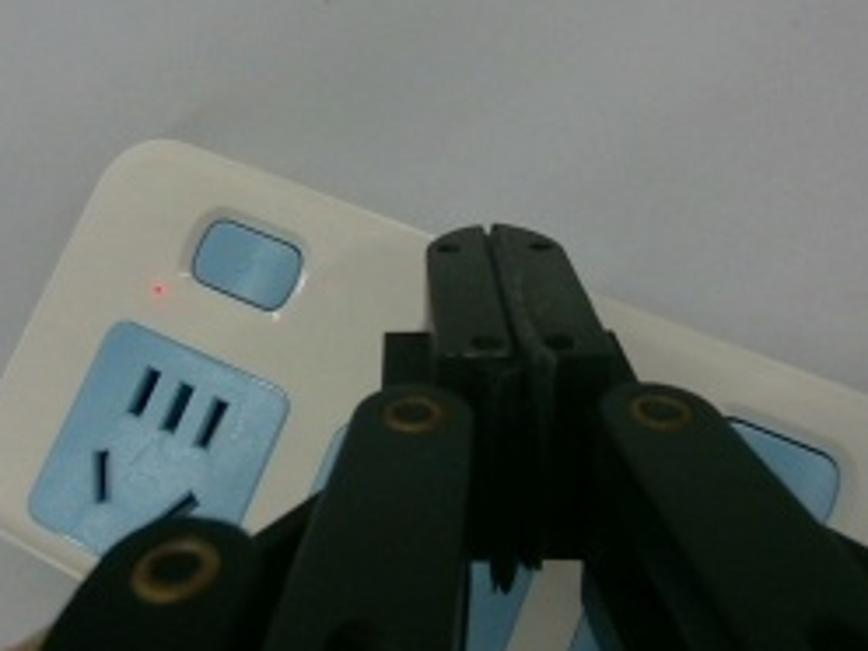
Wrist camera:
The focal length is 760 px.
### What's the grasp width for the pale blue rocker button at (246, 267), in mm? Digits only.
11

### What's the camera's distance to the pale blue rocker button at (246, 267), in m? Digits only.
0.125

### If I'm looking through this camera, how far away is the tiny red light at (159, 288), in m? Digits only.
0.126

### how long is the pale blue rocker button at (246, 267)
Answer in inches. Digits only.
0.7

